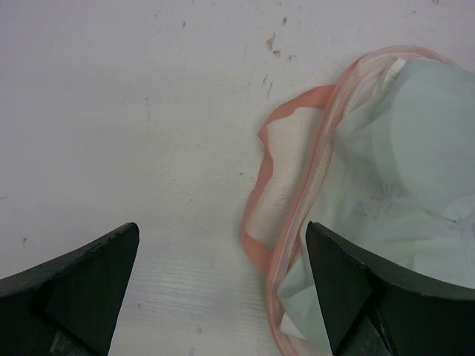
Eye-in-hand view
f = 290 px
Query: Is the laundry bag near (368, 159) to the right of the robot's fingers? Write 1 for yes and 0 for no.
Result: 1
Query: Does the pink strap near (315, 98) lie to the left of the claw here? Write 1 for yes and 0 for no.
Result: 0
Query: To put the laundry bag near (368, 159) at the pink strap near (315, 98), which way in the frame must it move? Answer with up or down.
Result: Up
